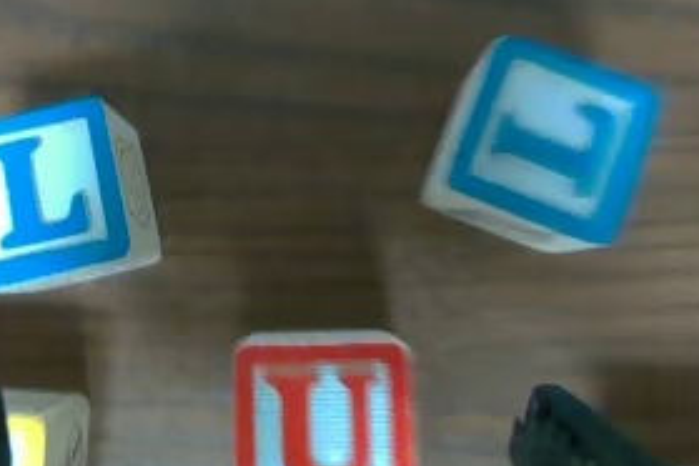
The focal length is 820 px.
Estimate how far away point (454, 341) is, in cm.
16.5
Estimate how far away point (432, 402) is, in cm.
16.4
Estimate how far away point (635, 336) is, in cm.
16.3
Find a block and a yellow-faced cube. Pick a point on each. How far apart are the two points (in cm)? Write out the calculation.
Block: pixel (537, 161), depth ≈ 14.0 cm
Yellow-faced cube: pixel (46, 417), depth ≈ 14.2 cm
Difference in the image plane ≈ 9.6 cm
Depth difference = 14.2 - 14.0 = 0.2 cm
Distance = √(difference in the image plane² + depth difference²) = √(9.6² + 0.2²) = 9.6 cm
